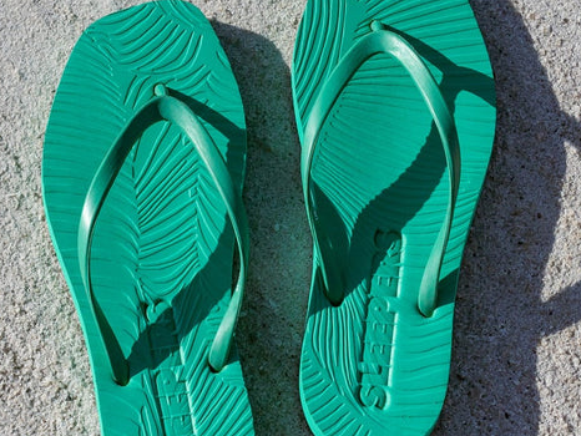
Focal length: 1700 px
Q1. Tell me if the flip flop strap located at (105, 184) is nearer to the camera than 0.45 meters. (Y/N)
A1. N

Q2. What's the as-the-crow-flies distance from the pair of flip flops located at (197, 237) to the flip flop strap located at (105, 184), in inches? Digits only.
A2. 2.8

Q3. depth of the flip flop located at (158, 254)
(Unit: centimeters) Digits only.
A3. 84.6

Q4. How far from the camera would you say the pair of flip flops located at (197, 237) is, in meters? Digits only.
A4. 0.849

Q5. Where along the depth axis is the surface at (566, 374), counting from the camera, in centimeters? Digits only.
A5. 83.8

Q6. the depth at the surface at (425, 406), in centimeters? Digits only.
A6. 82.0

